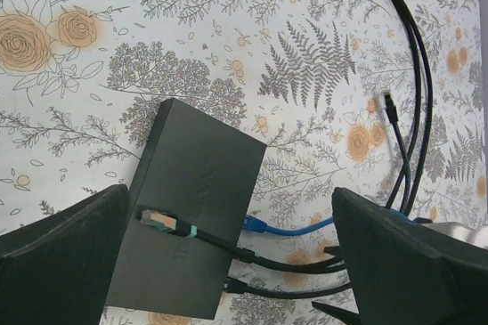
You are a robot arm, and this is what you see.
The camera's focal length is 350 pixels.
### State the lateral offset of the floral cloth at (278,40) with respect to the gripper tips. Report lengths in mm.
47 millimetres to the right.

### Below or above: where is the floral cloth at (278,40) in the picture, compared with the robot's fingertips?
Above.

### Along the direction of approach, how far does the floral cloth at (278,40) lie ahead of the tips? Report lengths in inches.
Around 9.4 inches.

